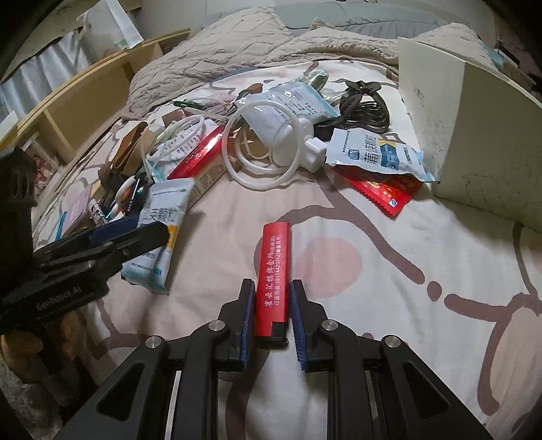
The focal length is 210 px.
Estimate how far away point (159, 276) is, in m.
0.138
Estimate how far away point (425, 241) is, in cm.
11.6
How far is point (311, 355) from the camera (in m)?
0.067
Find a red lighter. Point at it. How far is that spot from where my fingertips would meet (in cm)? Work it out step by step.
Where the fingertips would meet: pixel (274, 291), depth ≈ 12.9 cm
Red lighter: pixel (274, 271), depth ≈ 12.0 cm
Forward = object depth - fingertip depth = 12.0 - 12.9 = -0.9 cm
Right of the fingertips ≈ 0.0 cm
Down from the fingertips ≈ -1.4 cm
Straight-line distance = √(forward² + right² + down²) = √((-0.9)² + 0.0² + (-1.4)²) = 1.7 cm
